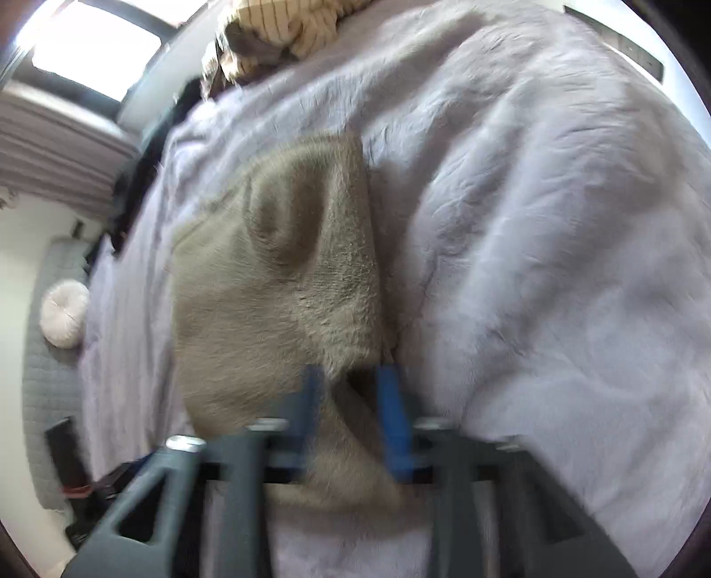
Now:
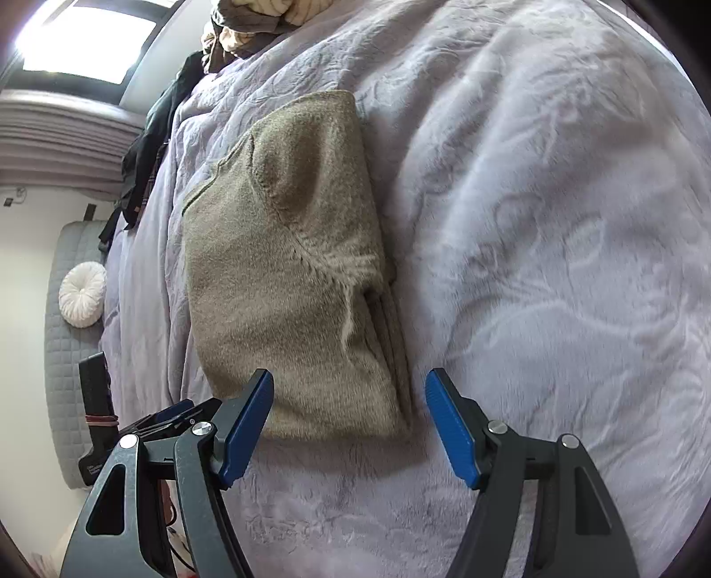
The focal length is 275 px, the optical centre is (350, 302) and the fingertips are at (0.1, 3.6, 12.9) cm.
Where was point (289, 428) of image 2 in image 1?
[287, 495]
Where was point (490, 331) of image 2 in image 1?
[507, 405]
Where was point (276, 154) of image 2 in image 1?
[276, 201]
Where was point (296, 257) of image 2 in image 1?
[291, 319]
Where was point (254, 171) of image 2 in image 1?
[251, 218]
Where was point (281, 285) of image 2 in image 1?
[274, 348]
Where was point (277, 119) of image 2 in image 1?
[279, 161]
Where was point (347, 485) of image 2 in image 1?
[347, 546]
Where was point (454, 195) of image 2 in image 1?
[472, 259]
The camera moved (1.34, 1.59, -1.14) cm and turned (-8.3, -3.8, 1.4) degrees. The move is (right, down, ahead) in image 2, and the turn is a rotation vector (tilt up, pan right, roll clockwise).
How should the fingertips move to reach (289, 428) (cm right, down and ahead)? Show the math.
In image 1: (287, 495)
Lens distortion: too large to triangulate
Depth ≈ 17.0 cm
Right of the camera ≈ -4.1 cm
Down from the camera ≈ 8.5 cm
Offset = (right, down, depth) - fingertips = (-4.1, 8.5, 17.0) - (0.1, 3.6, 12.9) = (-4.2, 4.9, 4.1) cm
Between the fingers? no
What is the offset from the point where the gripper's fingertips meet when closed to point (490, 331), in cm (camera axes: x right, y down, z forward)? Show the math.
In image 1: (507, 405)
Lens distortion: too large to triangulate
Depth ≈ 11.3 cm
Right of the camera ≈ 6.4 cm
Down from the camera ≈ 1.3 cm
Offset = (right, down, depth) - fingertips = (6.4, 1.3, 11.3) - (0.1, 3.6, 12.9) = (6.3, -2.3, -1.6) cm
Between the fingers? no
